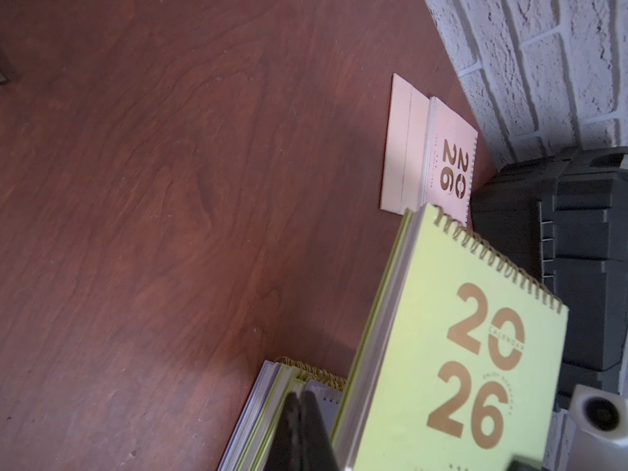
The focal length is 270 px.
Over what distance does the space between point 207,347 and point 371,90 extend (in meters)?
0.30

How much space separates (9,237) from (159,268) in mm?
75

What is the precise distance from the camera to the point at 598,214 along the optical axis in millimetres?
371

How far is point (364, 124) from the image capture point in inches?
12.35

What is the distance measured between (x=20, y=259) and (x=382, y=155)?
32.7 centimetres

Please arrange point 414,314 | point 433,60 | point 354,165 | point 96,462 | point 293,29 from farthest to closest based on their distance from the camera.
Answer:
point 433,60 > point 354,165 > point 293,29 > point 96,462 > point 414,314

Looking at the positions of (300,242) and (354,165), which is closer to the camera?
(300,242)

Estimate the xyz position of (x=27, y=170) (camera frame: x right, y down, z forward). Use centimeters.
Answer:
(-15.7, -3.4, 14.4)

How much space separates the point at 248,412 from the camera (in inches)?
8.86

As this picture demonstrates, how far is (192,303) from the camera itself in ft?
0.66

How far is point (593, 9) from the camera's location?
0.37 metres

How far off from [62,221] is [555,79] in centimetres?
64.0

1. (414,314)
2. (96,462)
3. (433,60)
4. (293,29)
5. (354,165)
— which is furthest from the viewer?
(433,60)

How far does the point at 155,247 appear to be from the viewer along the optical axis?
18.3cm

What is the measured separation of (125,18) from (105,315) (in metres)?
0.17

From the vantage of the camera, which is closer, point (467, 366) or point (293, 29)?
point (467, 366)

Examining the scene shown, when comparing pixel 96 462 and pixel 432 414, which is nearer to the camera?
pixel 432 414

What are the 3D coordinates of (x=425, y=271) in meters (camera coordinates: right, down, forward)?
(0.055, 0.017, 0.139)

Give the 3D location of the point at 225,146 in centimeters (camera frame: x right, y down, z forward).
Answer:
(-6.9, -6.5, 21.1)

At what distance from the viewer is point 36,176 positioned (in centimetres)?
14.7

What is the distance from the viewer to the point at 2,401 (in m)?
0.14

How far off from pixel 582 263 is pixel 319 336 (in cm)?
39.7

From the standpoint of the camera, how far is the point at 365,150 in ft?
1.04
